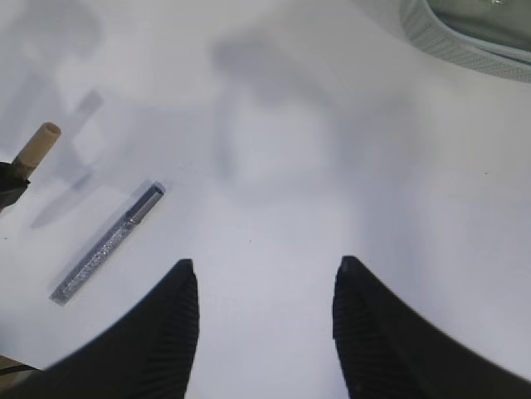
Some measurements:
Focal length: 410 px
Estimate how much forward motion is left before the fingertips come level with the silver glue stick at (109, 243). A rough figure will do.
19 cm
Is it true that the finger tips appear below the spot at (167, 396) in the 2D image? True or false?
false
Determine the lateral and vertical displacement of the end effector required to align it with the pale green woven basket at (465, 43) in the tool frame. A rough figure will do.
right: 12 cm, then up: 5 cm
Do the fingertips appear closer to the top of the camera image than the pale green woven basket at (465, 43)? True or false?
false
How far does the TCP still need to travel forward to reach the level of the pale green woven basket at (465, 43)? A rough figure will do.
14 cm
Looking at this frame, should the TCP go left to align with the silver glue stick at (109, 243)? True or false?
true
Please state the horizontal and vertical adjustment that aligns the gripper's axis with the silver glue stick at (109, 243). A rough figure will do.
left: 12 cm, then down: 11 cm
